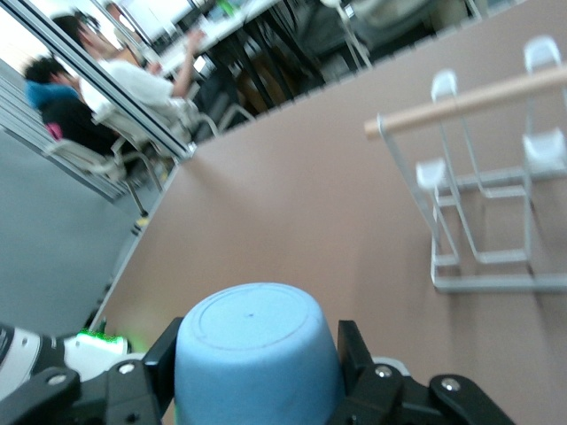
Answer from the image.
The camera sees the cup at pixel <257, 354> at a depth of 0.106 meters.
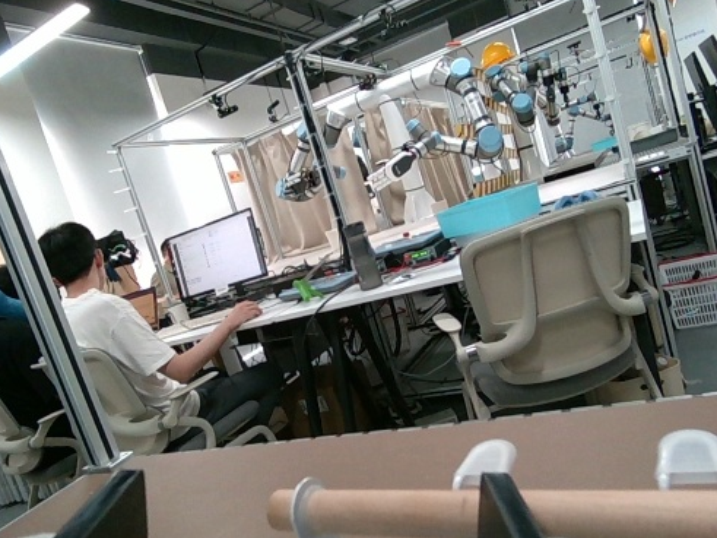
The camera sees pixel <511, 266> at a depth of 1.376 meters.
